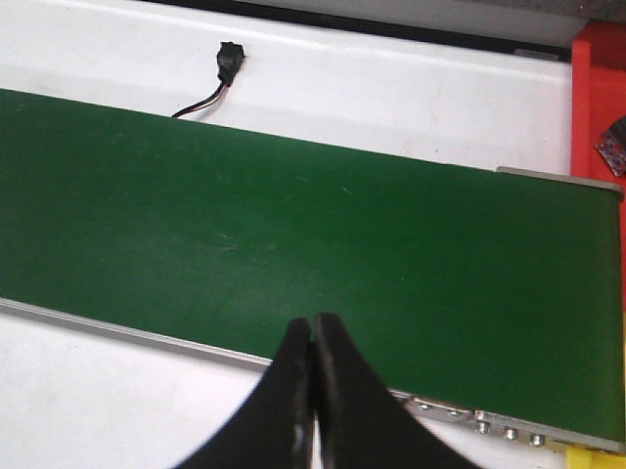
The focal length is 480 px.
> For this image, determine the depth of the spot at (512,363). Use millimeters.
265 mm
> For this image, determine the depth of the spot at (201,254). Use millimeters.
298 mm
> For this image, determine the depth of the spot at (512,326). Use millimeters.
274 mm
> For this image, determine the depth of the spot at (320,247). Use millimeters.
297 mm
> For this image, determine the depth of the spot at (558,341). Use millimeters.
269 mm
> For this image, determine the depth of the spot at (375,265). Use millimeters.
291 mm
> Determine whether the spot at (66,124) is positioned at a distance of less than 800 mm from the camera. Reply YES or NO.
YES
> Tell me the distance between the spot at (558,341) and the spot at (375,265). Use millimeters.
109 mm
